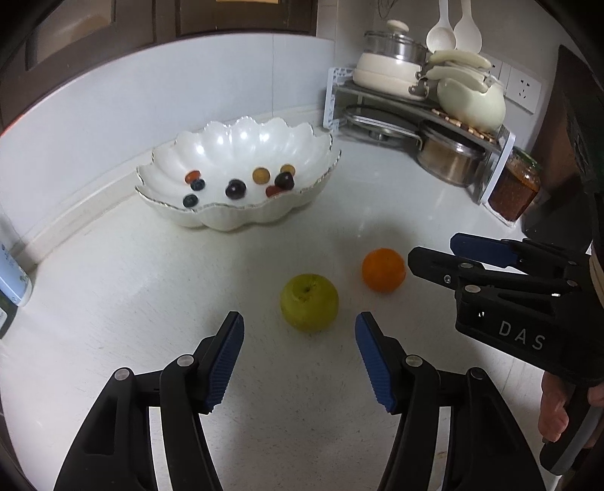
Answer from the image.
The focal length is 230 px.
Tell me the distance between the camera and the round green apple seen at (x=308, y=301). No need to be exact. 17 cm.
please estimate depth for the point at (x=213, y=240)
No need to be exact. 26 cm.
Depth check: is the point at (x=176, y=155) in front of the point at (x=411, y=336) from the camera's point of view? No.
